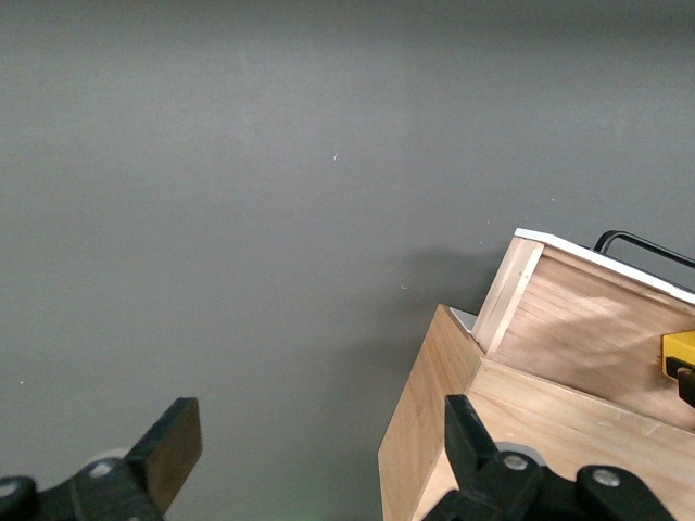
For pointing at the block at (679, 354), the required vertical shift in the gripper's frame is down.
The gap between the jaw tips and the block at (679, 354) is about 442 mm.
